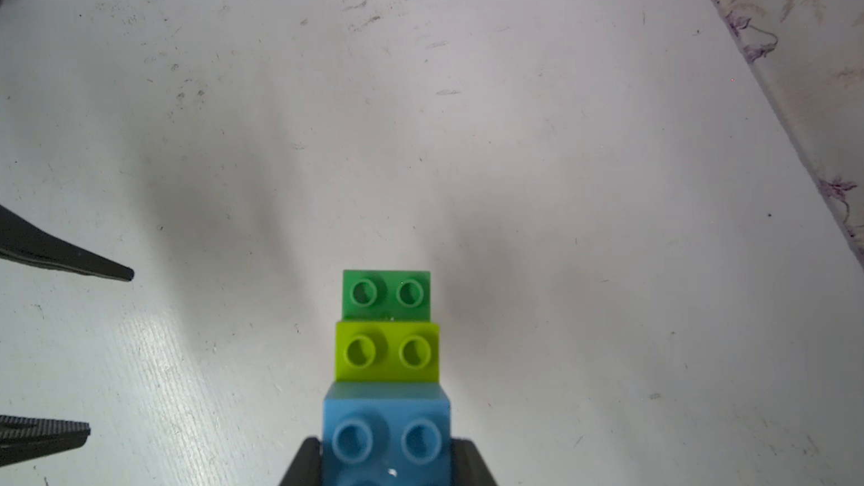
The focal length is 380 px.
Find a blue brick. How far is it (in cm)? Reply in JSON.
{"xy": [386, 463], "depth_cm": 8.4}
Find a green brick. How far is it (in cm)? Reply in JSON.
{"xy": [382, 296], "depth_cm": 11.3}
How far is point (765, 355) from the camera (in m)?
0.263
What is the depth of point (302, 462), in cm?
8.4
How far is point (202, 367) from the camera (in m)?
0.253
